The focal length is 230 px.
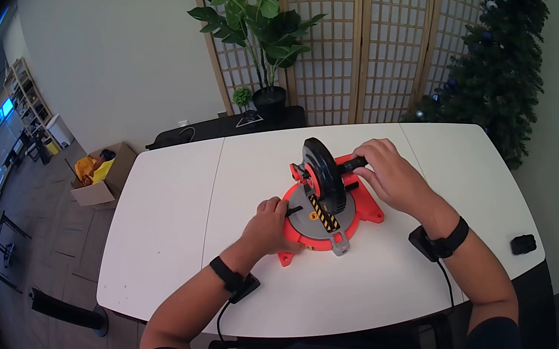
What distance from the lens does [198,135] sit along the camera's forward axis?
130.4cm

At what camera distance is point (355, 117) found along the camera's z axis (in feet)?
4.494

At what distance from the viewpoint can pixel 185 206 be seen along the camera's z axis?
86.1 centimetres

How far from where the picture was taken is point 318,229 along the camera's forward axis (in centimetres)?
46.2

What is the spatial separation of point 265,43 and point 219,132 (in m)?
0.561

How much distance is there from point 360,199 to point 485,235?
0.389 meters

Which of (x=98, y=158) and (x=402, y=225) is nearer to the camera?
(x=402, y=225)

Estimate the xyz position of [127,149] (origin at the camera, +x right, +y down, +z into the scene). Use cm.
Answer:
(-120.7, -20.8, 149.5)

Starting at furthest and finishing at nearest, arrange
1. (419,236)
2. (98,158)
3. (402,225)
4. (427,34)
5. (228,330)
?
(98,158), (427,34), (402,225), (228,330), (419,236)

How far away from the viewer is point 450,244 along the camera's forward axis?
25.5cm

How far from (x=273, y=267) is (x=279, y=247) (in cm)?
8.1

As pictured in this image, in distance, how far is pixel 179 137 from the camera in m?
1.312

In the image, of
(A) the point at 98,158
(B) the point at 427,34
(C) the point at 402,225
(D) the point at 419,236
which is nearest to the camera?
(D) the point at 419,236

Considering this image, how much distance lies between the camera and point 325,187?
1.192 ft

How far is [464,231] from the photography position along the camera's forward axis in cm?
24.8

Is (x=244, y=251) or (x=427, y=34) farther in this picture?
(x=427, y=34)

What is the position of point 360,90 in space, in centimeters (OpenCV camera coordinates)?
(46.9, -50.7, 123.1)

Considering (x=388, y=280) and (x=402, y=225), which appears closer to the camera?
(x=388, y=280)

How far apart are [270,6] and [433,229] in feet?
3.125

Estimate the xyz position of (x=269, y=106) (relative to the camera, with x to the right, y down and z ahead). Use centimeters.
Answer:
(-6.2, -36.8, 120.7)

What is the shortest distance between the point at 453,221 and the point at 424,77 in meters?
1.270

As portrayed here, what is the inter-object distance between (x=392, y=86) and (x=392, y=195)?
118.0 cm

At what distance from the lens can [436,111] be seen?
3.171 ft
